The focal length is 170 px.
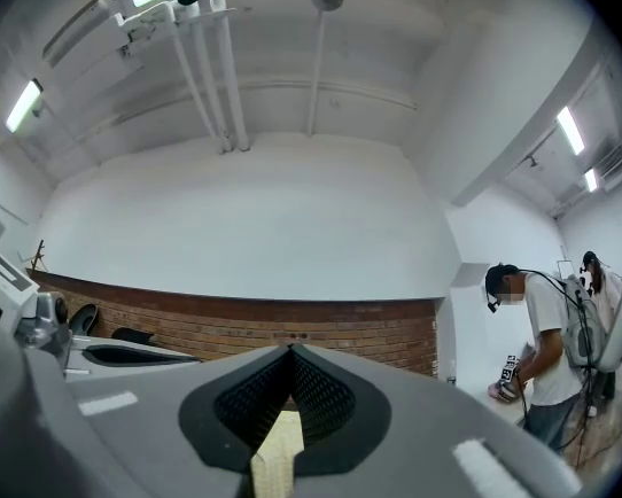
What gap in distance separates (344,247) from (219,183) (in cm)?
113.4

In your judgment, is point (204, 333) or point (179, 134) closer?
point (204, 333)

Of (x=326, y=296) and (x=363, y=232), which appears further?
(x=363, y=232)

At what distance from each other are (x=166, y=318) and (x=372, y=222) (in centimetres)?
171.6

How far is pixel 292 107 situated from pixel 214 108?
72.5cm

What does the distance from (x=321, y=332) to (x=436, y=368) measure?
102.1 cm

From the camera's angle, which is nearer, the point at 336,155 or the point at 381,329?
the point at 381,329

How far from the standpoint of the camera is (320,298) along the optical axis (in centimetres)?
103.8

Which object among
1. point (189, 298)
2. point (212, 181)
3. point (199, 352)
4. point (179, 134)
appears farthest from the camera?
point (179, 134)

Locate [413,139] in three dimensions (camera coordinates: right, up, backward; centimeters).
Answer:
(109.6, 115.4, -155.0)

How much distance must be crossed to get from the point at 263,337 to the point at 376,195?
1410 millimetres

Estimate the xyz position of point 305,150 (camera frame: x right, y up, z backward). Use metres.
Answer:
(-0.035, 0.934, -1.535)

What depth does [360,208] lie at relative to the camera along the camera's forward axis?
1.34 meters

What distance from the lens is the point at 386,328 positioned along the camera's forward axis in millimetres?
1136

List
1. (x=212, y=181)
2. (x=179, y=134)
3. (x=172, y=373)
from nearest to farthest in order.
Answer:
(x=172, y=373) < (x=212, y=181) < (x=179, y=134)

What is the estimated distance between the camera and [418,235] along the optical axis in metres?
1.32

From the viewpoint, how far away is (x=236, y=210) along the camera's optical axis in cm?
120.0

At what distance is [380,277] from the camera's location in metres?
1.14

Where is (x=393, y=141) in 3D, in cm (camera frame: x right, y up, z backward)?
(95.2, 122.5, -174.7)

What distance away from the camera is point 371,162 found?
158.4 cm

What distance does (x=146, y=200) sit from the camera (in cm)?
115.2

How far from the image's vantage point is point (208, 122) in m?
1.11

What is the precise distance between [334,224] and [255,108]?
54.01 inches
